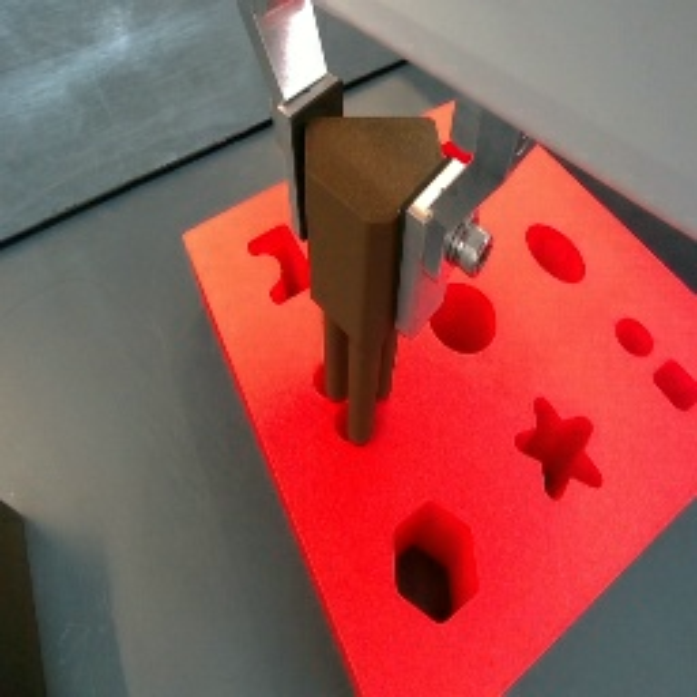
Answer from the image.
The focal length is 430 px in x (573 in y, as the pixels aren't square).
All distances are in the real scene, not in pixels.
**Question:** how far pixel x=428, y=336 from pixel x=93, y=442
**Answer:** 7.7 inches

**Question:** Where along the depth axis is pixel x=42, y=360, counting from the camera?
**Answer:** 10.6 inches

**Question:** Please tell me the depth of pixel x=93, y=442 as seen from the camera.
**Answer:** 9.7 inches

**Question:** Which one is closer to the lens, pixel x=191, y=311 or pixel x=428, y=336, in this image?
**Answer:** Pixel x=428, y=336

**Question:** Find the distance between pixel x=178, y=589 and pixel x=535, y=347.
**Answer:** 7.9 inches

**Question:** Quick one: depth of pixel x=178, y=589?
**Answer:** 8.3 inches

